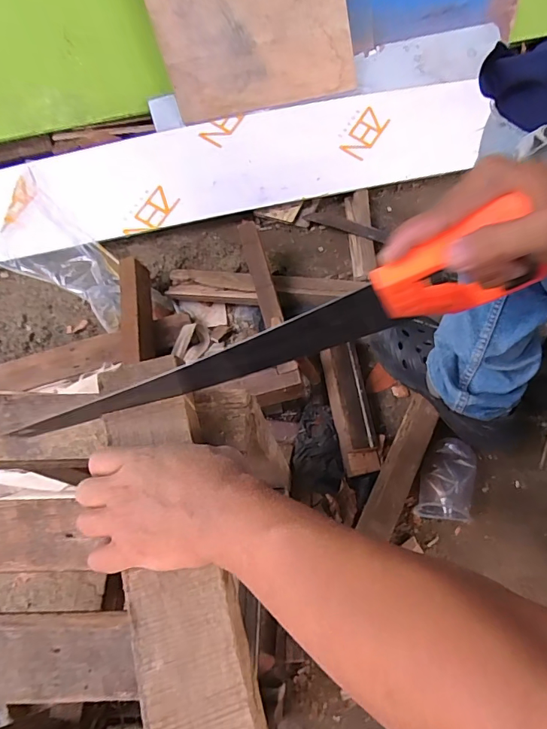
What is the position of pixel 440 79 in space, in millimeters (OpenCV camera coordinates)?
(412, -680, 1010)

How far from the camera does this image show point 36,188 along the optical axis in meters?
1.025

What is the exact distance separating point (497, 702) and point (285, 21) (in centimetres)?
117.3

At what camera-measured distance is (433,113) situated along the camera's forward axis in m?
0.985

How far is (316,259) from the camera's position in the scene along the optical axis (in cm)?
92.9

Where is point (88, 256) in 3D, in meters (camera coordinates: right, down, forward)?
(-0.355, -0.216, 0.978)

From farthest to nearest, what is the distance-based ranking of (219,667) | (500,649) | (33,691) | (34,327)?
(34,327), (33,691), (219,667), (500,649)

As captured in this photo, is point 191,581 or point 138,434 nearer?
point 191,581

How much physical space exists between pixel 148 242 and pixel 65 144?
0.945 feet

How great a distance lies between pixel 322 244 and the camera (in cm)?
94.8

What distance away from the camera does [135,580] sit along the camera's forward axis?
31.6 cm

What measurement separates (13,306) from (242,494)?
900 millimetres

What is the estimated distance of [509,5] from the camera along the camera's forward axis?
1.043 meters

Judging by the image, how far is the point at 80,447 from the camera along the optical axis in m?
0.416

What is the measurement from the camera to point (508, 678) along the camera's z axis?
131mm

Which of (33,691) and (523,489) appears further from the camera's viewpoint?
(523,489)

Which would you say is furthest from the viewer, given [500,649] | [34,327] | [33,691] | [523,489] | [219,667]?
[34,327]

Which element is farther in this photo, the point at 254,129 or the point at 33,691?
the point at 254,129

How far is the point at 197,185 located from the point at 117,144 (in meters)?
0.191

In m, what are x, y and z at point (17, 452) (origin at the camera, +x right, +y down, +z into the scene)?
(-0.211, 0.078, 0.419)

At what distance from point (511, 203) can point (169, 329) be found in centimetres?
74.5

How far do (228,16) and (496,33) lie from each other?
67.9cm

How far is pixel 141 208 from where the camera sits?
99.4cm
